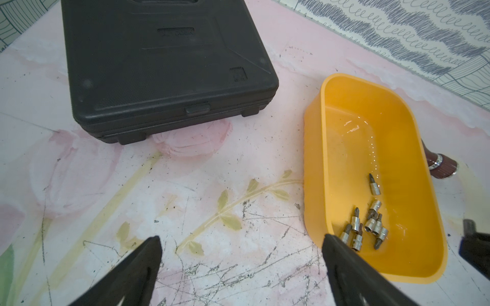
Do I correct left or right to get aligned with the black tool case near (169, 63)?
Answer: With the gripper as reference, the black tool case sits to the left.
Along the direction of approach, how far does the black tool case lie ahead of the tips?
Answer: Measured along the approach axis, the fingertips are short of the black tool case by 6.0 inches.
